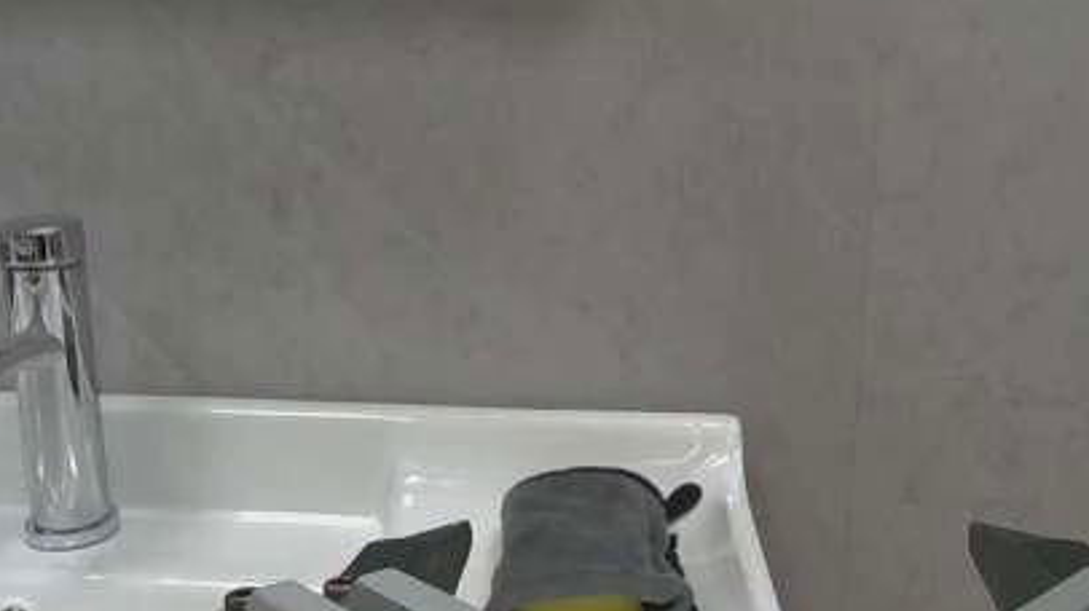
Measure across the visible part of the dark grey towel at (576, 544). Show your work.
Real size ≈ 8.6 cm
Edge pixels: (504, 539), (667, 551)
Apparent size = √((667 - 504)² + (551 - 539)²) = 163 px
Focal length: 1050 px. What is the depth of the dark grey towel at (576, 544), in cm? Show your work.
Distance from the camera = focal length · real size / apparent size = 1050 · 8.6 / 163 = 55.4 cm
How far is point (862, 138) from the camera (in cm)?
68.4
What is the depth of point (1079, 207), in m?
0.699
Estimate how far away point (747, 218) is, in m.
0.689
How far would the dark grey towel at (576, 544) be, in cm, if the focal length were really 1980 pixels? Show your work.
Distance from the camera = focal length · real size / apparent size = 1980 · 8.6 / 163 = 104.5 cm
